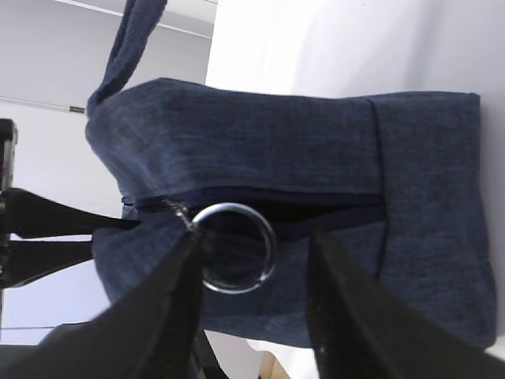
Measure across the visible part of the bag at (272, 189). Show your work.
Actual size ≈ 19.1 cm
Edges: (86, 136), (488, 251)
Size in pixels = √((488 - 86)² + (251 - 136)²) = 418 px
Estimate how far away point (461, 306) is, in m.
0.18
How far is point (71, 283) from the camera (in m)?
1.75
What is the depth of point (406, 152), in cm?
15.9
